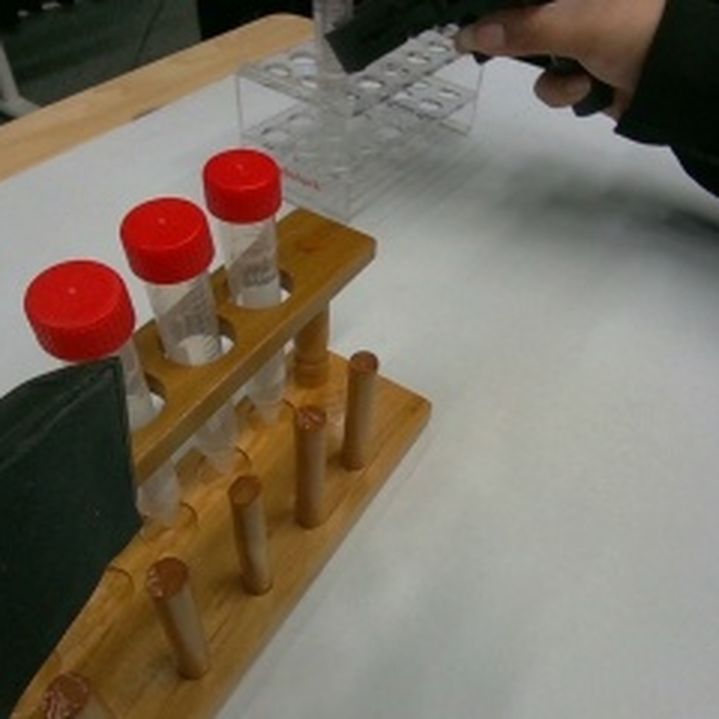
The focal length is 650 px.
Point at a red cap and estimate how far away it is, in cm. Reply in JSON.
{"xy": [76, 304], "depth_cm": 13.7}
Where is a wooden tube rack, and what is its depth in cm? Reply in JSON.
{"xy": [115, 651], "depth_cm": 19.8}
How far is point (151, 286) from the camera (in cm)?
16.2
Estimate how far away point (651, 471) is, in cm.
27.8
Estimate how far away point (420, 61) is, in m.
0.40
